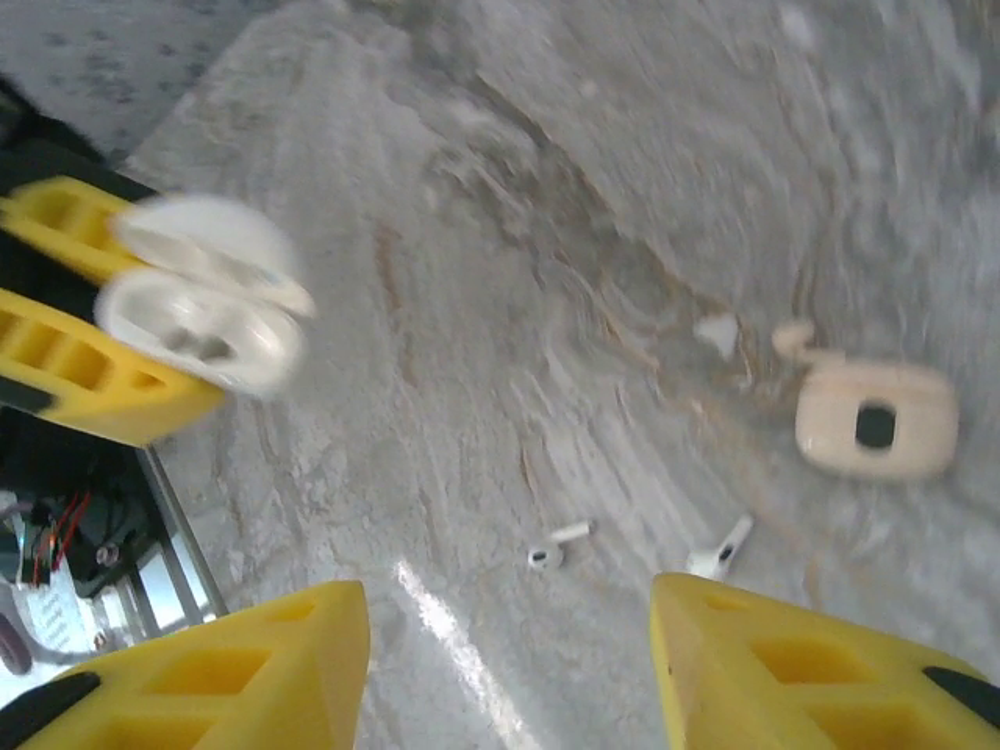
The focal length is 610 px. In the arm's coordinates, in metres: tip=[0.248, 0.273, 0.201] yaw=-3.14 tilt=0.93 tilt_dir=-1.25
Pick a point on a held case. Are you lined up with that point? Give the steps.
Held case: pixel (196, 321)
Spot straight below the gripper: (681, 630)
Offset right in the picture ≈ -0.077 m
Offset up in the picture ≈ 0.066 m
Picture right, in the arm's axes = (cos(yaw), sin(yaw)) = (cos(-3.14), sin(-3.14)) = (-1.000, -0.002)
Picture up, in the arm's axes = (-sin(yaw), cos(yaw)) = (0.002, -1.000)
Move = offset right × picture right + offset up × picture up = -0.077 × (-1.000, -0.002) + 0.066 × (0.002, -1.000) = (0.077, -0.066) m
New position = tip + move = (0.248, 0.273) + (0.077, -0.066) = (0.325, 0.207) m
Length of the move = √(0.077² + (-0.066)²) = 0.101 m
Lined up (within 0.02 m)? 0.101 ≥ 0.02, so no
